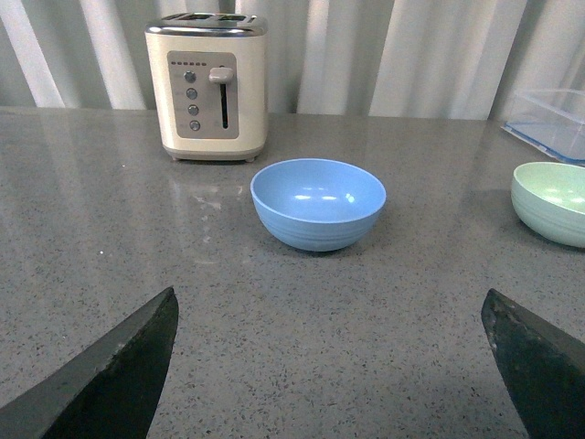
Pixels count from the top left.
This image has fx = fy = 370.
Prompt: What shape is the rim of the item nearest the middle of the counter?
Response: Round

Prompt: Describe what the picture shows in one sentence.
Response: Two dark gripper fingers reach in over a speckled grey counter holding a blue bowl, a pale green bowl, a cream toaster and a clear plastic container at the right edge.

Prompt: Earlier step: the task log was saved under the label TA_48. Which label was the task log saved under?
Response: The task log was saved under the label TA_48.

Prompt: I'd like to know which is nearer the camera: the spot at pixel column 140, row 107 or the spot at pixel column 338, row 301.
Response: The spot at pixel column 338, row 301.

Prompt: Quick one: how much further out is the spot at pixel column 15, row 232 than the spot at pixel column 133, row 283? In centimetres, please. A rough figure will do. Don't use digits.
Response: Six centimetres.

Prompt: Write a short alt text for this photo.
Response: A cream toaster and two pastel bowls on a speckled grey countertop.

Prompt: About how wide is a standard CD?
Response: A standard CD is about 12 centimetres across.

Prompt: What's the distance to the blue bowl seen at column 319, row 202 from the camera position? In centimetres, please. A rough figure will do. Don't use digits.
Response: Forty-two centimetres.

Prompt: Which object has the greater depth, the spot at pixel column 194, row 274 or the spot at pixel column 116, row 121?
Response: The spot at pixel column 116, row 121.

